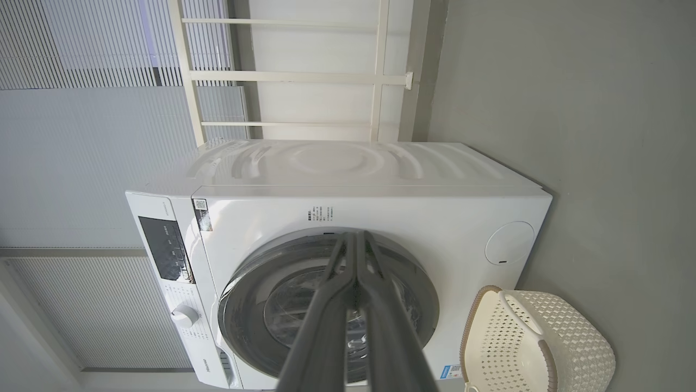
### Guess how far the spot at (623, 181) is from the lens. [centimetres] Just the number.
38.1

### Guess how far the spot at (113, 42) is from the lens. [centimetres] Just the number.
106.4

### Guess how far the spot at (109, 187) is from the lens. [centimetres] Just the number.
131.6

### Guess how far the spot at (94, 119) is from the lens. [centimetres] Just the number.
118.0

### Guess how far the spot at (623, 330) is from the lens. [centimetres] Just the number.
37.2

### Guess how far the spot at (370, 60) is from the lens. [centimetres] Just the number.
111.1

